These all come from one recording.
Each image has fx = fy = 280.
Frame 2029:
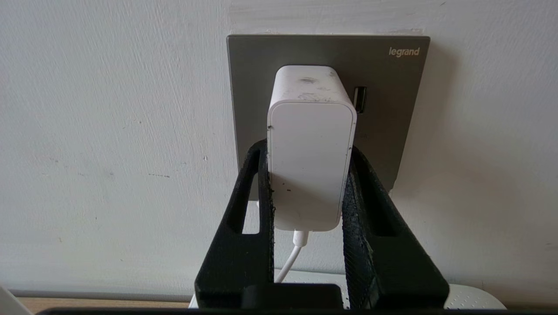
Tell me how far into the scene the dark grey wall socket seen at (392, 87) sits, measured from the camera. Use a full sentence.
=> The range from the camera to the dark grey wall socket seen at (392, 87) is 13.1 centimetres.
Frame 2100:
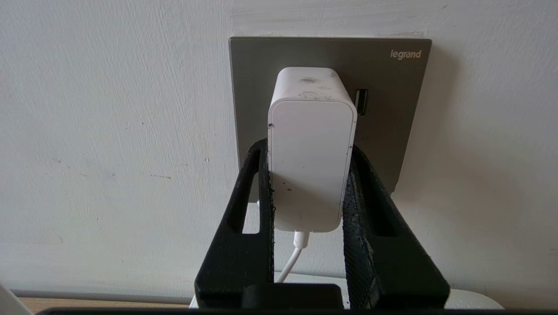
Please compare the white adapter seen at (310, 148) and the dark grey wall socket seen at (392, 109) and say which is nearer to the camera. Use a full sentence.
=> Between the white adapter seen at (310, 148) and the dark grey wall socket seen at (392, 109), the one that comes first in depth is the white adapter.
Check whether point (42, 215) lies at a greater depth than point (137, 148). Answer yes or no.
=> Yes
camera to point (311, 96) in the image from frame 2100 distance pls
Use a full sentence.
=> By my estimate, point (311, 96) in the image from frame 2100 is 9.4 centimetres from the camera.
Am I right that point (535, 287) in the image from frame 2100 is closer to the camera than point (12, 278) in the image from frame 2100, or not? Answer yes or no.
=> Yes
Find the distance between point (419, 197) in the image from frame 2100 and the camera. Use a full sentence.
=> The range from the camera to point (419, 197) in the image from frame 2100 is 16.9 centimetres.
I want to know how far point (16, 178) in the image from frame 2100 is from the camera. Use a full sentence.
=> The camera is separated from point (16, 178) in the image from frame 2100 by 18.3 centimetres.
